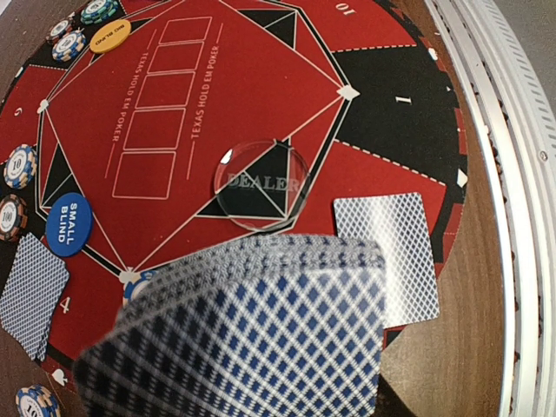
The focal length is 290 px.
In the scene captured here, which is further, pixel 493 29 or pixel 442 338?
pixel 493 29

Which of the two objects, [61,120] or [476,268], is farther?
[61,120]

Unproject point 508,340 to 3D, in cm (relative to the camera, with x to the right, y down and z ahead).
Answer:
(16.9, 9.4, 16.4)

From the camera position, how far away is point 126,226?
0.18 meters

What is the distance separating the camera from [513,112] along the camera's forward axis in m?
0.21

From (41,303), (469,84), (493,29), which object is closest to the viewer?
(41,303)

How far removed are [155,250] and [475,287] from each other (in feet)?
0.72

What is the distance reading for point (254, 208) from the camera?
180 mm

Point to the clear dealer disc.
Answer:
(261, 184)

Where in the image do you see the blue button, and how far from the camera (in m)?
(69, 224), 0.175 m

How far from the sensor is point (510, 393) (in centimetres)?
15.3

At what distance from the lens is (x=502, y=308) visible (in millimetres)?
170

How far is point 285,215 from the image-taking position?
0.587 ft

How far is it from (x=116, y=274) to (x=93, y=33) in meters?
0.27

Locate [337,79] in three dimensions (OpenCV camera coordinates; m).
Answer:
(0.040, -0.107, 0.209)

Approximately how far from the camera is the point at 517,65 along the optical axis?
0.741 ft

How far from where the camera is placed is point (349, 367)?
57 mm

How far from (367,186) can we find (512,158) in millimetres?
147
